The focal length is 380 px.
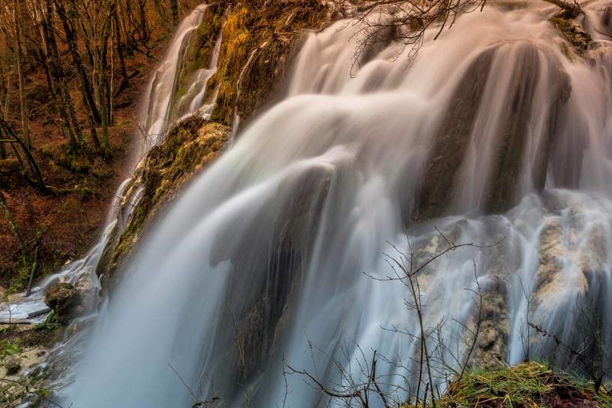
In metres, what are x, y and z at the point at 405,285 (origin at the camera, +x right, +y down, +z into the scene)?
(1.14, 0.97, 4.46)

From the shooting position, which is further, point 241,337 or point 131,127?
point 131,127

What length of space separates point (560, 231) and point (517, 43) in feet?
10.4

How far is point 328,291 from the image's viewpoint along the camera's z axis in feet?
15.9

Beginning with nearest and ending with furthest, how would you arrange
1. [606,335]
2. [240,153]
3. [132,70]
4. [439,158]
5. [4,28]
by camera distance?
1. [606,335]
2. [439,158]
3. [240,153]
4. [4,28]
5. [132,70]

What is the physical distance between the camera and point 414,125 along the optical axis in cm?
616

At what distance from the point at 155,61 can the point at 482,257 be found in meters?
16.0

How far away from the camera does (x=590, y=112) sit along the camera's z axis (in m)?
6.32

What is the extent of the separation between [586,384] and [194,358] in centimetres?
407

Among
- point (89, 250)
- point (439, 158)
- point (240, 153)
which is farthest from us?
point (89, 250)

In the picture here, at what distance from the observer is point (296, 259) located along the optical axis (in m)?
4.97

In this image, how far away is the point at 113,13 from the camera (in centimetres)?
1227

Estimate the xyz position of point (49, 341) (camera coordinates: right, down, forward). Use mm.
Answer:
(-4325, 2321, 5950)

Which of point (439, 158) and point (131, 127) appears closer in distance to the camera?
point (439, 158)

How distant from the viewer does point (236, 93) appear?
8077 millimetres

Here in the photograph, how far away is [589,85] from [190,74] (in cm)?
899

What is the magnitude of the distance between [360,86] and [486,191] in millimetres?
3120

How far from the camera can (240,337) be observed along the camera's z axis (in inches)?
179

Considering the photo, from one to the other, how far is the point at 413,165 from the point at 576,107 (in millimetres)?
2774

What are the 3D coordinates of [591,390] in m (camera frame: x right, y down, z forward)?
(2.02, 1.33, 2.74)

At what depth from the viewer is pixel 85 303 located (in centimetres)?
658

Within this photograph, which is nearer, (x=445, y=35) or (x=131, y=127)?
(x=445, y=35)

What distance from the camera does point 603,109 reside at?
6.41 meters
